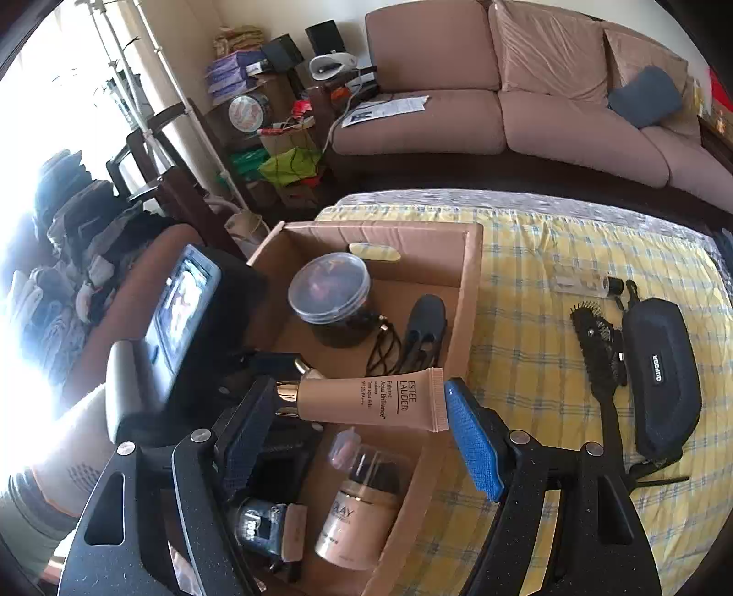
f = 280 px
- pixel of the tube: 367,401
